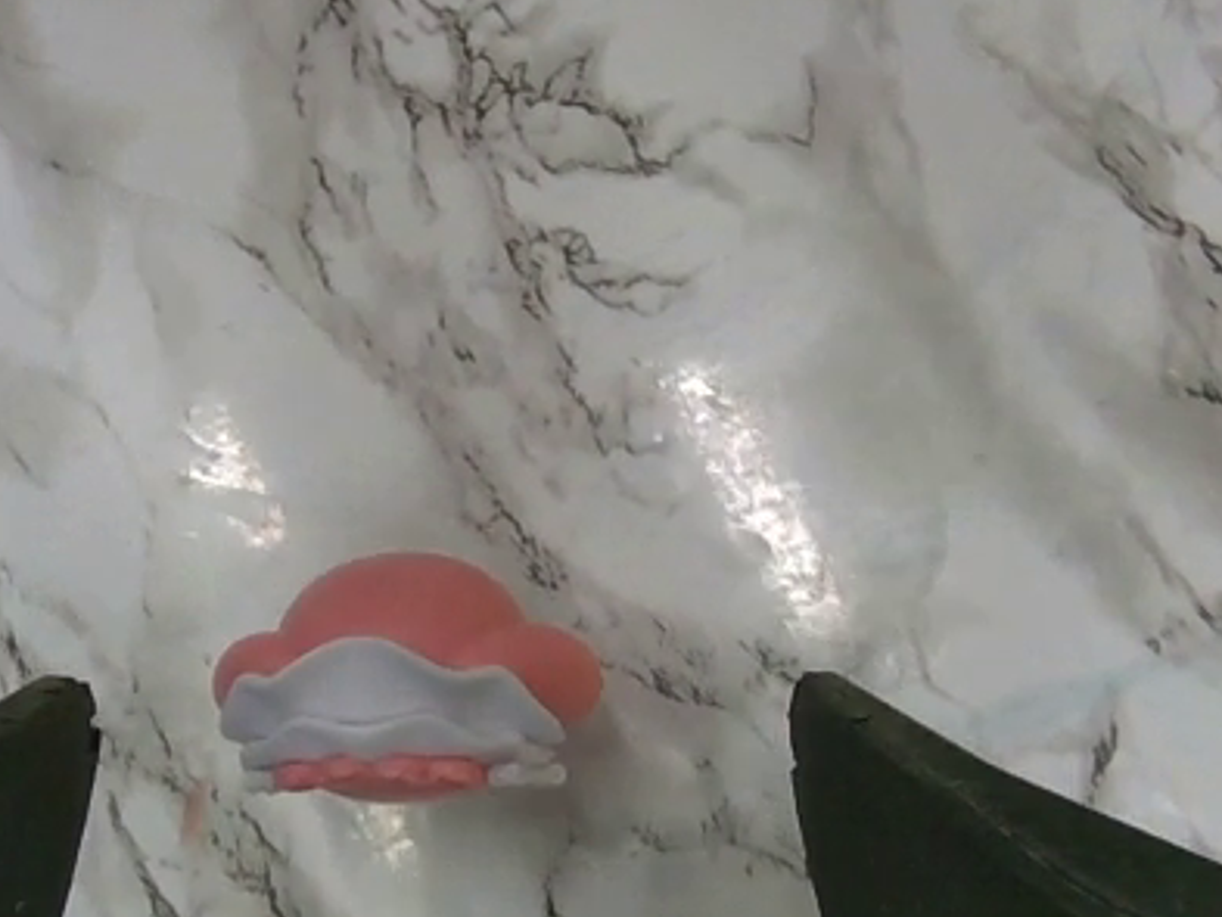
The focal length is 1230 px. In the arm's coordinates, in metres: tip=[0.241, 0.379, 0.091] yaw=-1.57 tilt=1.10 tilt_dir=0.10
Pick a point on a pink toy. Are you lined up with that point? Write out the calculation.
Pink toy: at (402, 688)
Spot straight below the gripper: (463, 719)
Gap right in the image ≈ -0.009 m
Gap up in the image ≈ 0.004 m
Image right, in the arm's axes = (cos(yaw), sin(yaw)) = (cos(-1.57), sin(-1.57)) = (0.001, -1.000)
Image up, in the arm's axes = (-sin(yaw), cos(yaw)) = (1.000, 0.001)
Move = gap right * image right + gap up * image up = -0.009 * (0.001, -1.000) + 0.004 * (1.000, 0.001) = (0.004, 0.009) m
New position = tip + move = (0.241, 0.379) + (0.004, 0.009) = (0.245, 0.388) m
Distance to move = sqrt(0.004^2 + 0.009^2) = 0.010 m
Lined up (within 0.02 m)? 0.010 < 0.02, so yes
